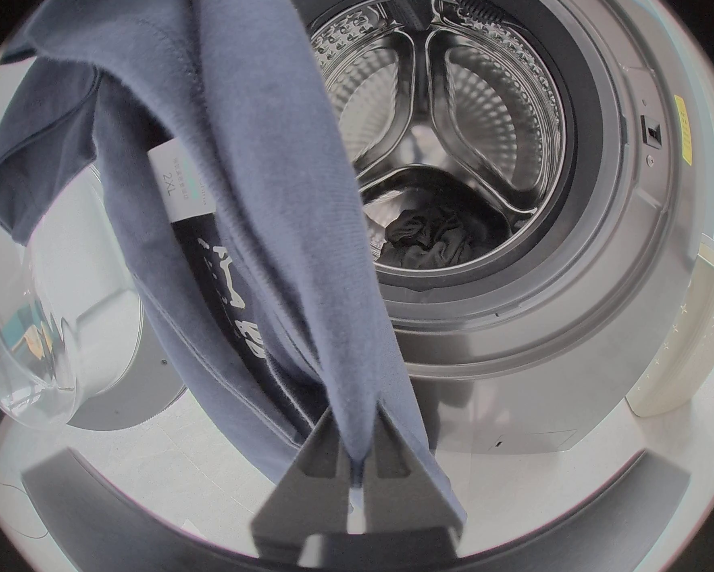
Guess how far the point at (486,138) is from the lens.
28.6 cm.
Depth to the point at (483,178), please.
32.6 cm.
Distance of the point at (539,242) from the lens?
14.7 cm.
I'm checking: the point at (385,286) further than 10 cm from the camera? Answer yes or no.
Yes.
